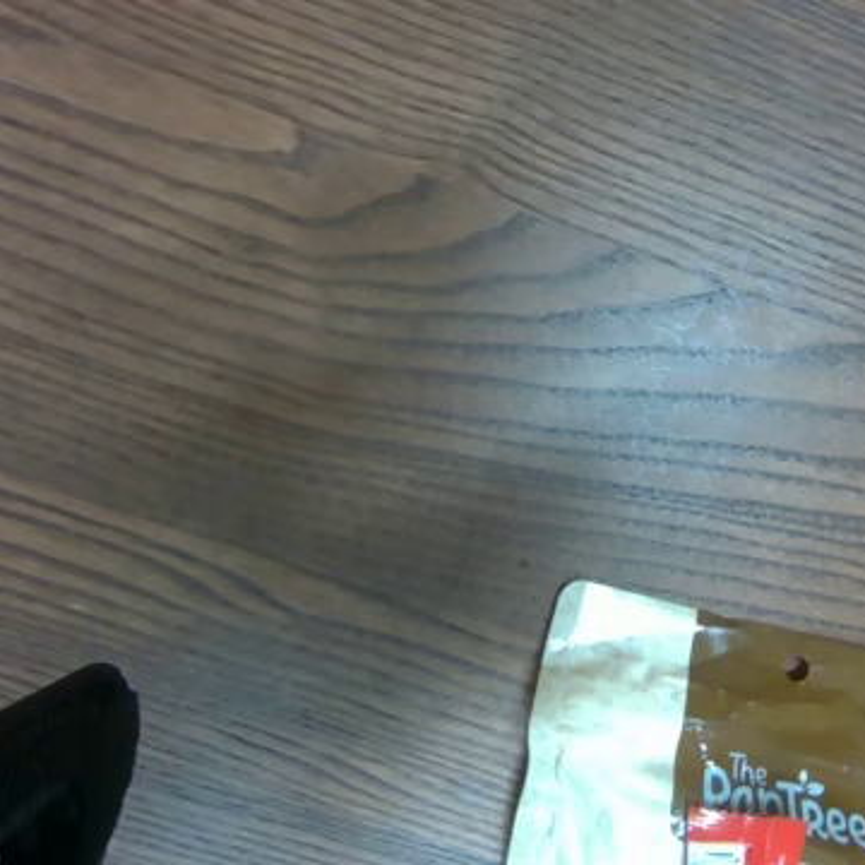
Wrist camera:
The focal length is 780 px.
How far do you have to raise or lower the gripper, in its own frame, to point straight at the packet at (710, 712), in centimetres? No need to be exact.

The gripper should go 11 cm down.

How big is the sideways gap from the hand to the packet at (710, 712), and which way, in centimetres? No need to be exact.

5 cm to the right, approximately.

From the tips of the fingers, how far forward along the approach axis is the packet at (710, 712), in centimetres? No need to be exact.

It's 11 cm.

